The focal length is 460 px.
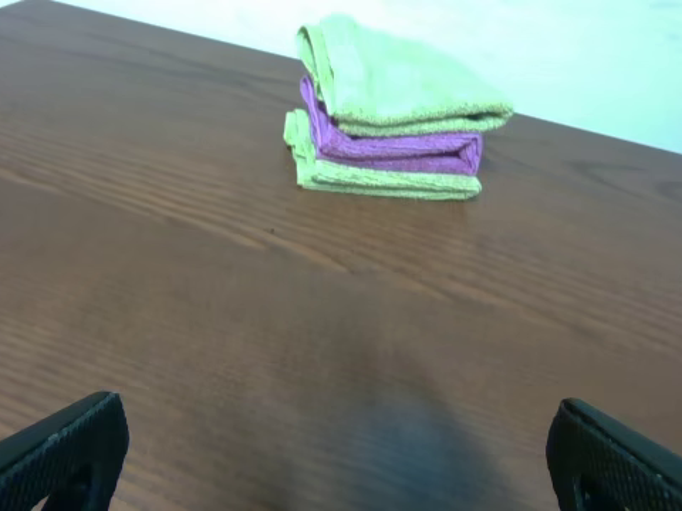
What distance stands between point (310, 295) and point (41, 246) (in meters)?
0.18

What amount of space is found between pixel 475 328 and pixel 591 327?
0.09 meters

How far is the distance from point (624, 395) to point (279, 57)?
0.52 meters

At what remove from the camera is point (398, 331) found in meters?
0.29

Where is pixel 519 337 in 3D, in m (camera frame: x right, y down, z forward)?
(0.118, 0.054, 0.306)

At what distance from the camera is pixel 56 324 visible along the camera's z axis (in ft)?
0.85

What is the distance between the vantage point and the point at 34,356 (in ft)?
0.80

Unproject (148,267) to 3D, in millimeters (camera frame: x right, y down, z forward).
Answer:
(-126, 8, 300)

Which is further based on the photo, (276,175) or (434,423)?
(276,175)

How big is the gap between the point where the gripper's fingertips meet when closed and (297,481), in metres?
0.14

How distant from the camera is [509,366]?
0.943 feet

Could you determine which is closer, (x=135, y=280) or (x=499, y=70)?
(x=135, y=280)

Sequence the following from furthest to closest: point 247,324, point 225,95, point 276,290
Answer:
point 225,95
point 276,290
point 247,324

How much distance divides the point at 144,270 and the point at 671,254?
429 millimetres

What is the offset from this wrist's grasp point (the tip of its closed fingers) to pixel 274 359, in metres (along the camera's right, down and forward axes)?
(-0.036, 0.026, 0.169)

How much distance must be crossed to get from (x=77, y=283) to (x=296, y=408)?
0.517 feet

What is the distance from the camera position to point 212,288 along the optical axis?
11.62 inches

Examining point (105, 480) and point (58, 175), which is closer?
point (105, 480)

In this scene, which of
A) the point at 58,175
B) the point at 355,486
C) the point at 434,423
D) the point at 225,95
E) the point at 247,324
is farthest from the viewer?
the point at 225,95

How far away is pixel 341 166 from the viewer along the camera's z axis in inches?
14.45

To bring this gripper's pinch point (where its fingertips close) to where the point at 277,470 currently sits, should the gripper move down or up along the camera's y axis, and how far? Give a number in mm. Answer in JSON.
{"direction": "down", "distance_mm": 70}

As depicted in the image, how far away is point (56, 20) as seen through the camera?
1.849ft

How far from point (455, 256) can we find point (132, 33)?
19.53 inches

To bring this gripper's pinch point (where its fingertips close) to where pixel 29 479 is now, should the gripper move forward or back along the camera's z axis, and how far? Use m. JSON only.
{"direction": "back", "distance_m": 0.028}

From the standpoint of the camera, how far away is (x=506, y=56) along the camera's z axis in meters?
0.55

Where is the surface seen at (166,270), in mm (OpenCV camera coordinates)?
(-114, 10, 300)

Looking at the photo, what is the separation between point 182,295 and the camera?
28.7 centimetres
